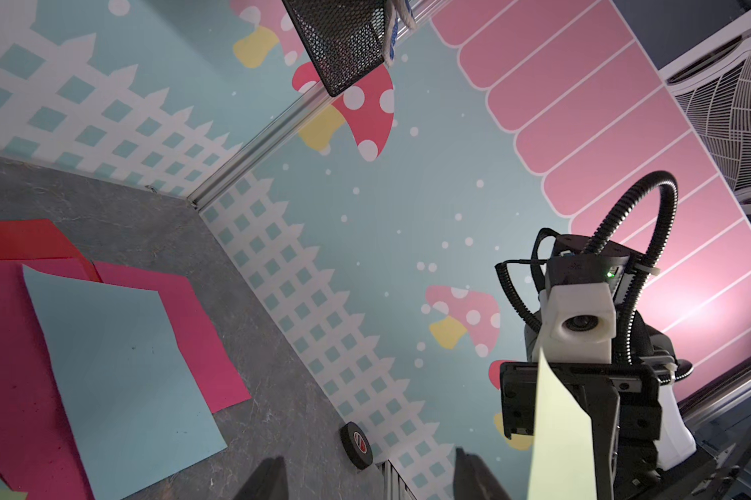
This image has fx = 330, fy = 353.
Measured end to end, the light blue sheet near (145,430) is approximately 8 in.
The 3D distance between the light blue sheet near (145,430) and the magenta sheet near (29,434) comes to 4 in.
